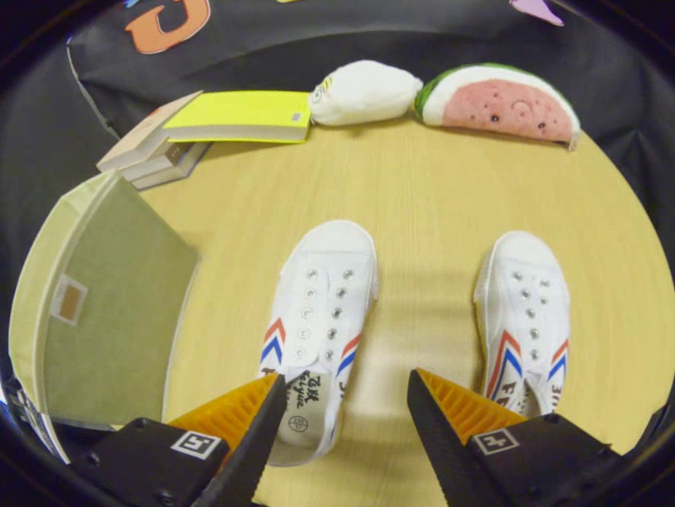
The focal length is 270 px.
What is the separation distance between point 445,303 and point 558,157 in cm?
35.0

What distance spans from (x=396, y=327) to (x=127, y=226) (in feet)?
0.89

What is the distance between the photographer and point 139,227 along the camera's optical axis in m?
0.21

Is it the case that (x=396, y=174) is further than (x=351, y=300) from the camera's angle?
Yes

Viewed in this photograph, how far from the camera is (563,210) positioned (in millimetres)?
233

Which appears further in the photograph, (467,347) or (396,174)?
(396,174)

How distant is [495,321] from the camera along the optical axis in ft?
0.54

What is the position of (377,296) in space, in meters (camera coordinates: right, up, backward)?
(0.035, -0.043, -0.230)

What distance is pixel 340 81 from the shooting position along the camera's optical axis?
1.053 feet

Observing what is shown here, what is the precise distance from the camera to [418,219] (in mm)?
265

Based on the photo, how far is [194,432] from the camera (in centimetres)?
6.5

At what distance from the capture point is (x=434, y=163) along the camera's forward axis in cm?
30.8

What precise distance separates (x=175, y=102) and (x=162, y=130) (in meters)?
0.15

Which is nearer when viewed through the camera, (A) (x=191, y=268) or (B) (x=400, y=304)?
(B) (x=400, y=304)

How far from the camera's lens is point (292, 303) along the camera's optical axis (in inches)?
7.75

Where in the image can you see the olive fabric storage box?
(100,312)

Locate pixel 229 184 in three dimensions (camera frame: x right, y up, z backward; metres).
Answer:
(-0.173, 0.127, -0.388)

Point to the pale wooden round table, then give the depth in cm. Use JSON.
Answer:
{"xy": [439, 196], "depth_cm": 27.6}

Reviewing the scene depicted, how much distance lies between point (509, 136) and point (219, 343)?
1.714 feet
